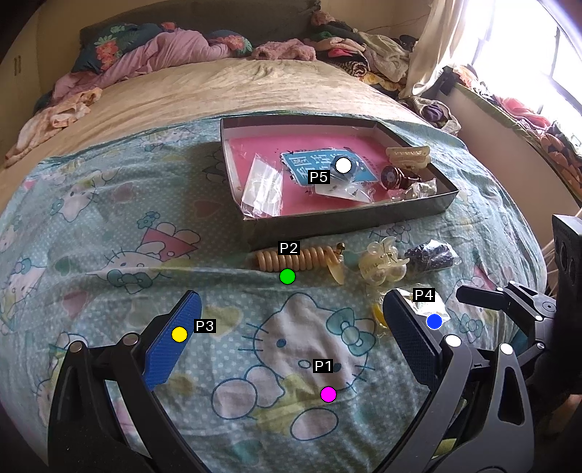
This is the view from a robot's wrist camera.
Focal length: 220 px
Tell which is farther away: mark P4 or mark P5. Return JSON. {"result": "mark P5"}
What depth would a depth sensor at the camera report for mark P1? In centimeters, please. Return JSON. {"result_cm": 12.8}
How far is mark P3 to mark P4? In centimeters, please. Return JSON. {"result_cm": 21.1}
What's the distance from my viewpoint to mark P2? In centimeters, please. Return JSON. {"result_cm": 17.7}
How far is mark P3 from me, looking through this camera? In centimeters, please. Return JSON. {"result_cm": 8.3}
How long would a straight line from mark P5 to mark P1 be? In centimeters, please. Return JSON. {"result_cm": 23.3}
